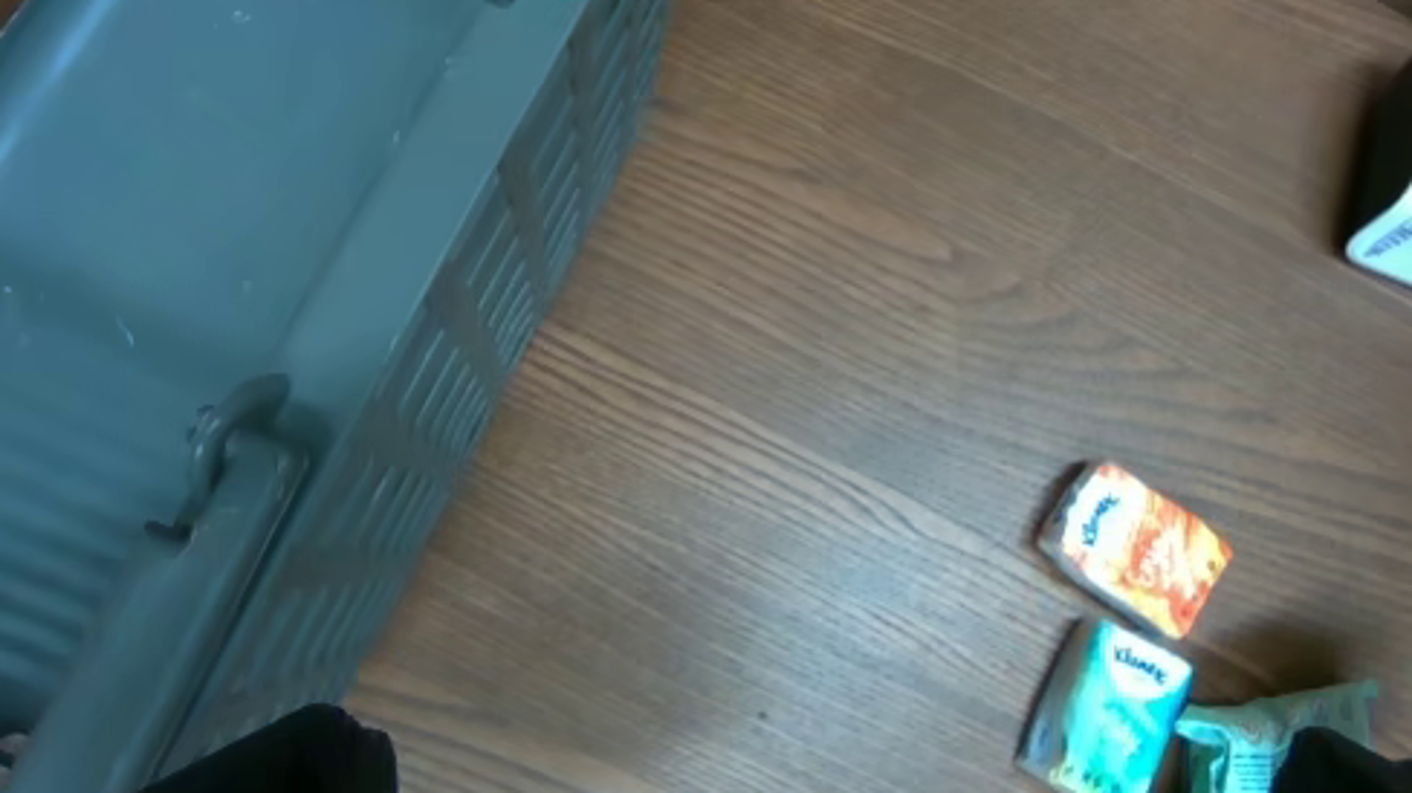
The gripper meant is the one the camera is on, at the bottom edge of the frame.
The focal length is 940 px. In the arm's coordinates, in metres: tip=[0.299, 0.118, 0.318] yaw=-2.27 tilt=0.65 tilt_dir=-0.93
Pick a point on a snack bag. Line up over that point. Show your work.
Snack bag: at (1141, 551)
Spot straight below the gripper: (691, 640)
Offset right in the picture ~ 0.197 m
Offset up in the picture ~ 0.040 m
Picture right, in the arm's axes = (cos(yaw), sin(yaw)) = (cos(-2.27), sin(-2.27)) = (-0.644, -0.765)
Picture up, in the arm's axes = (-sin(yaw), cos(yaw)) = (0.765, -0.644)
Move = offset right * picture right + offset up * picture up = 0.197 * (-0.644, -0.765) + 0.040 * (0.765, -0.644) = (-0.096, -0.176) m
Goal = tip + move = (0.299, 0.118) + (-0.096, -0.176) = (0.203, -0.058) m
Length of the move = sqrt((-0.096)**2 + (-0.176)**2) = 0.200 m
Lined up to begin with (within 0.02 m)? 0.200 >= 0.02, so no
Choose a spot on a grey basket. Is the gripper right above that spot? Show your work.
Grey basket: at (264, 117)
Spot straight below the gripper: (691, 640)
Offset right in the picture ~ -0.188 m
Offset up in the picture ~ 0.216 m
Picture right, in the arm's axes = (cos(yaw), sin(yaw)) = (cos(-2.27), sin(-2.27)) = (-0.644, -0.765)
Picture up, in the arm's axes = (-sin(yaw), cos(yaw)) = (0.765, -0.644)
Move = offset right * picture right + offset up * picture up = -0.188 * (-0.644, -0.765) + 0.216 * (0.765, -0.644) = (0.286, 0.005) m
Goal = tip + move = (0.299, 0.118) + (0.286, 0.005) = (0.585, 0.123) m
Length of the move = sqrt(0.286**2 + 0.005**2) = 0.286 m
Lined up (within 0.02 m)? 0.286 >= 0.02, so no
